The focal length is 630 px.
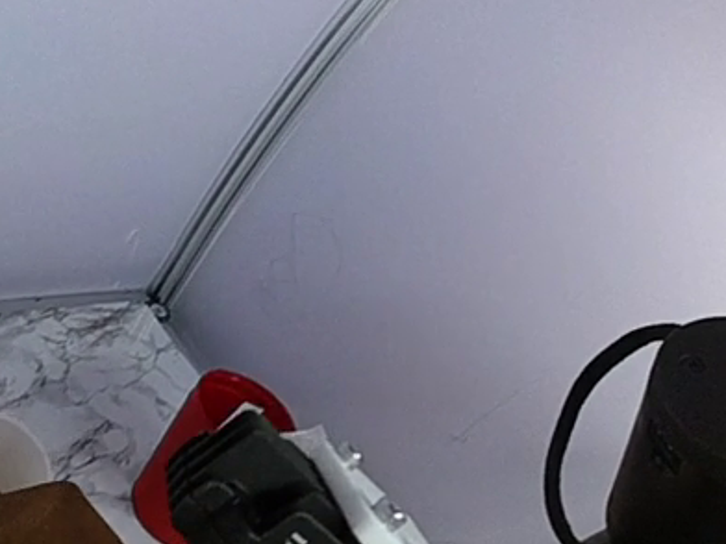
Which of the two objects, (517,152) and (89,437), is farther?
(517,152)

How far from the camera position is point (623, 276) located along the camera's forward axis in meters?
0.618

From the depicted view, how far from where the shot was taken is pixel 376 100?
755 mm

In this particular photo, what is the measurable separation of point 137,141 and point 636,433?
0.662m

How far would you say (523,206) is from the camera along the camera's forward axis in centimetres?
67.0

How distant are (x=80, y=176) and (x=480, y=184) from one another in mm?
451

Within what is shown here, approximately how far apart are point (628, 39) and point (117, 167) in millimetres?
588

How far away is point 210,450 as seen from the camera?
0.114 metres

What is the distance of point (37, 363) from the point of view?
2.043ft

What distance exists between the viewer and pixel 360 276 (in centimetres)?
76.5

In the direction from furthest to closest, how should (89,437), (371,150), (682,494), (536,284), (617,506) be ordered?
(371,150) → (536,284) → (89,437) → (617,506) → (682,494)

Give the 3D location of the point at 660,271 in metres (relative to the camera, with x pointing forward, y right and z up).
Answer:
(0.600, 0.307, 0.005)

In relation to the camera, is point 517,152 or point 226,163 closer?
point 517,152

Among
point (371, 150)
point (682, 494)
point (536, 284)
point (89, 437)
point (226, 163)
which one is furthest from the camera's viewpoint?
point (226, 163)

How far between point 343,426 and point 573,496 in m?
0.299

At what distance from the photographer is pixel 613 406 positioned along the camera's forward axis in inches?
24.48

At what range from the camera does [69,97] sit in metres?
0.569

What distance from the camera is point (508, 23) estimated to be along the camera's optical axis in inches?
26.60

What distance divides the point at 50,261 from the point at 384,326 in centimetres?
41.9

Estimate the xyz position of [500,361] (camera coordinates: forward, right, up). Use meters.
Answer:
(0.682, 0.154, -0.100)

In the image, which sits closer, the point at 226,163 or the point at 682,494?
the point at 682,494

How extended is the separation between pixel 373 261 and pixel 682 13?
0.462 m

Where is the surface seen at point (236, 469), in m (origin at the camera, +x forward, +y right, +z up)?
(0.110, -0.024, -0.036)
